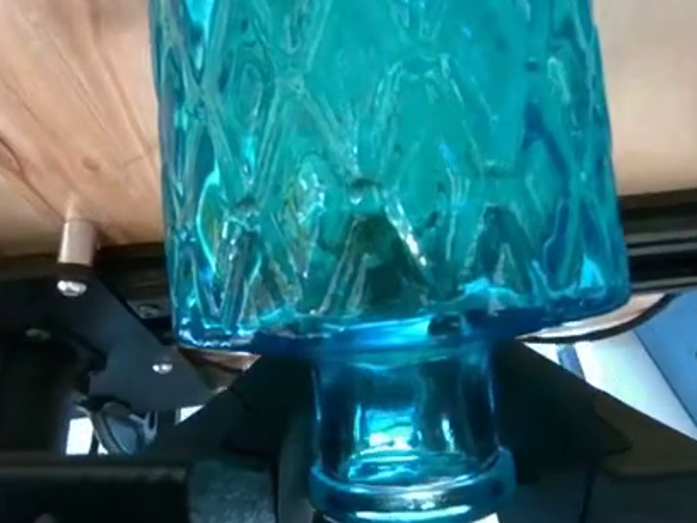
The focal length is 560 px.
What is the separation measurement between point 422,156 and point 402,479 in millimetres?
40

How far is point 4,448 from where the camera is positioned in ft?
0.67

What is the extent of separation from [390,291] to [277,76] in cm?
2.8

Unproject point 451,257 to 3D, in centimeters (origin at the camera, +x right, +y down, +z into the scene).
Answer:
(1.2, -0.1, 6.2)

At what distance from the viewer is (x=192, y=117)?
0.229 feet

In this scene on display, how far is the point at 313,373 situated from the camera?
80 mm

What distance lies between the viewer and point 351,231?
2.43 inches

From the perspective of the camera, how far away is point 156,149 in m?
0.18

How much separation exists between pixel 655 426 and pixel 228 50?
0.223 feet

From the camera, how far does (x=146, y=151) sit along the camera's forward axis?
184mm

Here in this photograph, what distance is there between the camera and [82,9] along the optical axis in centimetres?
13.4

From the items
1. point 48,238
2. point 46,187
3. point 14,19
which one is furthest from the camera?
point 48,238

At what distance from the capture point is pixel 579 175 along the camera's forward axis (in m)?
0.07

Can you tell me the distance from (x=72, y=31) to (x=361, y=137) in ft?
0.37

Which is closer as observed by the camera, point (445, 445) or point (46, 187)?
point (445, 445)

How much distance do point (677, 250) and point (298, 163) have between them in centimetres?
25.7

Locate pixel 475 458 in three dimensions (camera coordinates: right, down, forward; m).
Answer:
(0.017, 0.026, 0.072)

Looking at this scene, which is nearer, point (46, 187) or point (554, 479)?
point (554, 479)

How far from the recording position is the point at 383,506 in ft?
0.22

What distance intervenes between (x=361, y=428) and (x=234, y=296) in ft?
0.08

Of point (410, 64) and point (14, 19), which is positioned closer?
point (410, 64)

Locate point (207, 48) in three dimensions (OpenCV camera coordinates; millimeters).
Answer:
(-17, -26, 68)

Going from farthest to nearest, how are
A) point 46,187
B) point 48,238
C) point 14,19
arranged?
point 48,238 > point 46,187 > point 14,19
